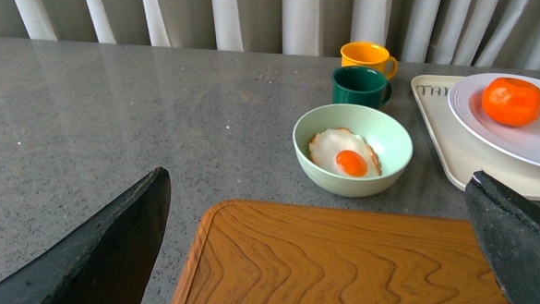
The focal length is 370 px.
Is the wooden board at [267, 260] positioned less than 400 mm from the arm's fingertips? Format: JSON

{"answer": true}

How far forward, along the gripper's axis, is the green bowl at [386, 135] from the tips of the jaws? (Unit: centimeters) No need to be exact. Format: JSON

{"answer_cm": 28}

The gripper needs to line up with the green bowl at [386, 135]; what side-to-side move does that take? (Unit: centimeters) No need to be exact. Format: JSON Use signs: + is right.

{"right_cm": 12}

